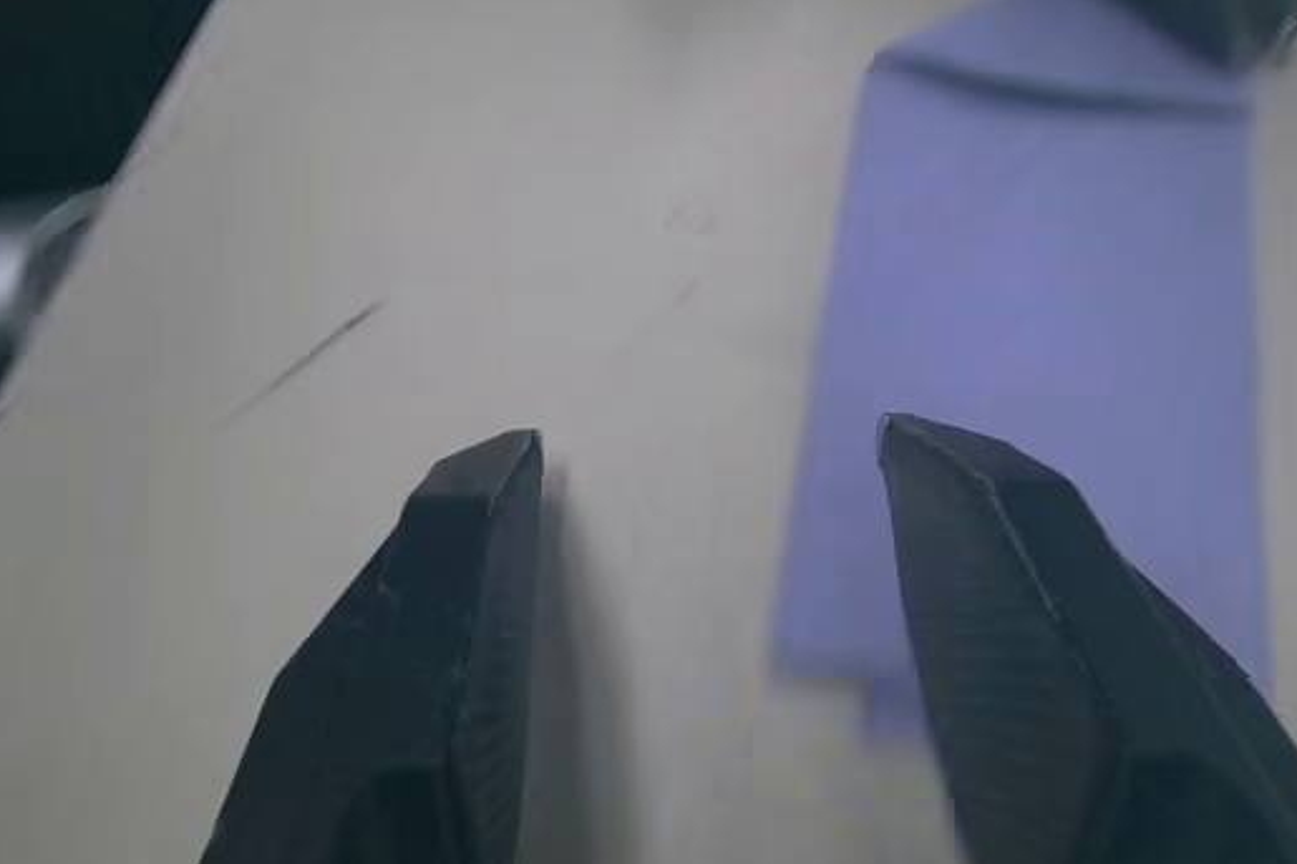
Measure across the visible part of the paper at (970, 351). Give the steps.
True size ≈ 5.0 cm
Edges: (816, 357), (1254, 342)
Apparent size = sqrt((1254 - 816)^2 + (357 - 342)^2) = 438 px
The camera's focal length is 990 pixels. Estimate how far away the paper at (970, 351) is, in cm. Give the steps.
Distance = focal length * true size / apparent size = 990 * 5.0 / 438 = 11.3 cm
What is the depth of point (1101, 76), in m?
0.131
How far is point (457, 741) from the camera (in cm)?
6.1
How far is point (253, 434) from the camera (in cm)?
11.1
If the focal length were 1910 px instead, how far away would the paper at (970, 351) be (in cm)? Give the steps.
Distance = focal length * true size / apparent size = 1910 * 5.0 / 438 = 21.8 cm
